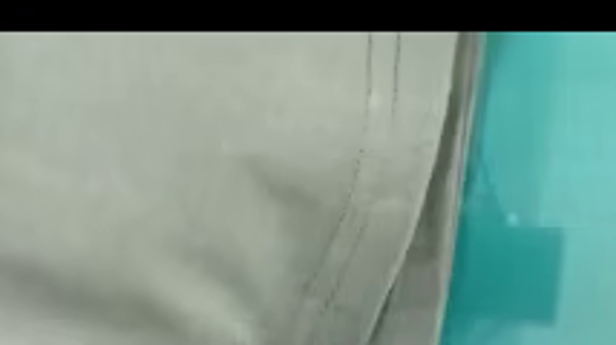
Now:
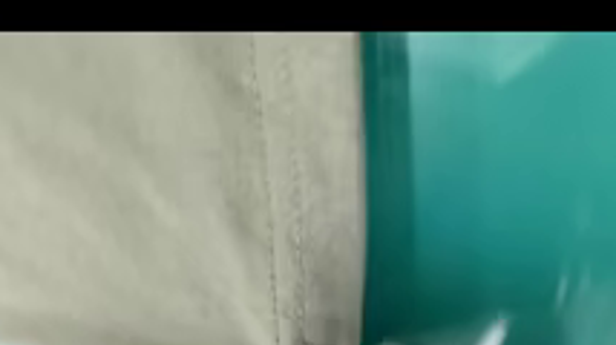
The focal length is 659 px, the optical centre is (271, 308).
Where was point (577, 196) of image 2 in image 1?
out of view
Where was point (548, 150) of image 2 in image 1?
out of view
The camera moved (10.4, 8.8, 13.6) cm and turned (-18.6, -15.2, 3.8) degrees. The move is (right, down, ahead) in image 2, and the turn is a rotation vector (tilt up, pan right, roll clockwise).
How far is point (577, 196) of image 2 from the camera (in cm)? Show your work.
In image 1: out of view, so can't triangulate
Depth ≈ 12.3 cm
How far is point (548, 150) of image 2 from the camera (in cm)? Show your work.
In image 1: out of view, so can't triangulate
Depth ≈ 12.0 cm
